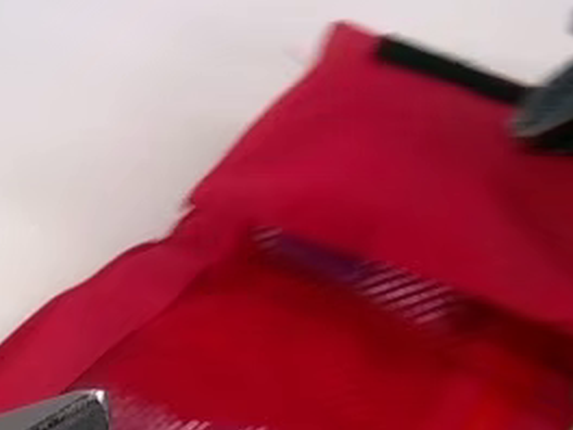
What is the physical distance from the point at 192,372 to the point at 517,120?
0.146 m

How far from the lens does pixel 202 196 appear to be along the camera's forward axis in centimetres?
28.5

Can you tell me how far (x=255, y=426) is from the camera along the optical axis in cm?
23.9

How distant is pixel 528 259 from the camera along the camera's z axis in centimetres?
26.7

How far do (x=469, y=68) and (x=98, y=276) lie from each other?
163 mm

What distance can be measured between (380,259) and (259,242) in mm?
49

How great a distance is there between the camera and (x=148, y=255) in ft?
0.978

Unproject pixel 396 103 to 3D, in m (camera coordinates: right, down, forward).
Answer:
(0.040, -0.040, 0.321)

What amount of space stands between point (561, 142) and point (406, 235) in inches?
2.93

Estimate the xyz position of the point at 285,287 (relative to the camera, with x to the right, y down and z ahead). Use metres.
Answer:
(0.000, 0.025, 0.289)

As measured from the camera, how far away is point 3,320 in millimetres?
280

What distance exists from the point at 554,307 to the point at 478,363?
0.030 meters

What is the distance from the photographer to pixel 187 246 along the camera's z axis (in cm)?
30.2

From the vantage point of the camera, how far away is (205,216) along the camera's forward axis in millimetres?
300

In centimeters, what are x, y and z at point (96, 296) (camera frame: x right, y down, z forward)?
(-6.1, 2.7, 27.8)

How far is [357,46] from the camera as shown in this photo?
34.7 cm

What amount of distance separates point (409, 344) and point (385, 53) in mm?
128

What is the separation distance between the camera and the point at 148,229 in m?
0.326
